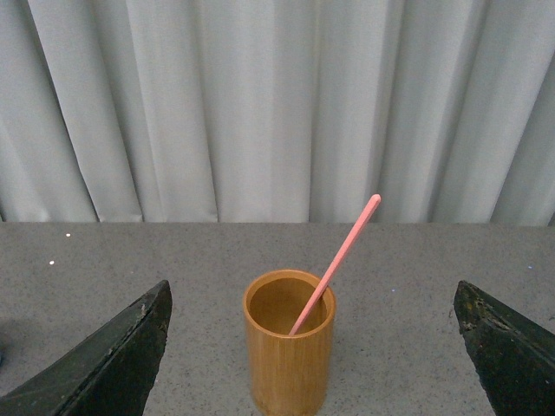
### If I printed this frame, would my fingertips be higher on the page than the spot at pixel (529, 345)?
Yes.

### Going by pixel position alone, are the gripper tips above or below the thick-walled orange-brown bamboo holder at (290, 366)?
The gripper tips appear above the thick-walled orange-brown bamboo holder at (290, 366) in the photo.

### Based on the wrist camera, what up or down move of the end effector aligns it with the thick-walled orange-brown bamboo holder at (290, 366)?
Nudge it 18.3 cm down.

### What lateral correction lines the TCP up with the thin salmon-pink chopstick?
7.2 cm to the right.

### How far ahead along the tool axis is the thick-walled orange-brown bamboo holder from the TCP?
The thick-walled orange-brown bamboo holder: 10.6 cm.

